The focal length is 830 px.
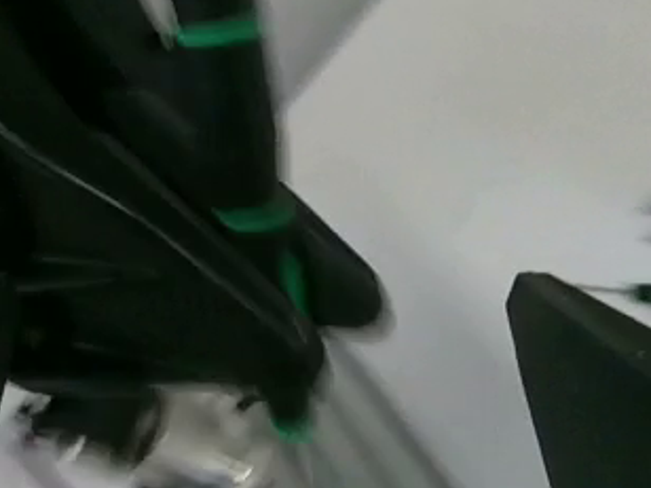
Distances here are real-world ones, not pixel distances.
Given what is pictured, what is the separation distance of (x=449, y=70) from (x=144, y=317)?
20.52 inches

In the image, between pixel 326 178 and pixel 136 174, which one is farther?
pixel 326 178

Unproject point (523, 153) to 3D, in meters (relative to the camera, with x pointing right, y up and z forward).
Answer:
(0.134, 0.063, 0.573)

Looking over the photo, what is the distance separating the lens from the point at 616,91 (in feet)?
1.789

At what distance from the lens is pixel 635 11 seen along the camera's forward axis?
22.25 inches

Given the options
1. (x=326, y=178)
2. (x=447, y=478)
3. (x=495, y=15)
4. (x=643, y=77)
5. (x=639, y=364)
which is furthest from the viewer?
(x=326, y=178)

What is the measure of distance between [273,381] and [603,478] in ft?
0.253

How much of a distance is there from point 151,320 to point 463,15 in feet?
1.839

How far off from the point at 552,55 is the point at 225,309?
0.483m

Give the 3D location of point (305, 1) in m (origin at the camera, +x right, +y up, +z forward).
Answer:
(-0.021, 0.255, 0.852)

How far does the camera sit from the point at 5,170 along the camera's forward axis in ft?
0.582

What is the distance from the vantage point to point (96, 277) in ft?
0.598

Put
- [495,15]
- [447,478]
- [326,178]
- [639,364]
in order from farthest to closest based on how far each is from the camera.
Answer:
[326,178] → [495,15] → [447,478] → [639,364]

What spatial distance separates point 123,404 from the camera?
20.15 inches

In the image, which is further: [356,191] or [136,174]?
[356,191]

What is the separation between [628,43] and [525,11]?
0.101m

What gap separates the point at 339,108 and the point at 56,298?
1.864ft

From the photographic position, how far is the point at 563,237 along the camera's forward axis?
52.2 centimetres

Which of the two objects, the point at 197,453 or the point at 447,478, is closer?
the point at 447,478

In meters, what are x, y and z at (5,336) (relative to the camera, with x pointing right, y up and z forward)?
(-0.055, -0.016, 0.142)

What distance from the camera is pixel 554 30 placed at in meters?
0.605

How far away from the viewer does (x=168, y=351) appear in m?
0.183

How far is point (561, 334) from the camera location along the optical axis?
129mm
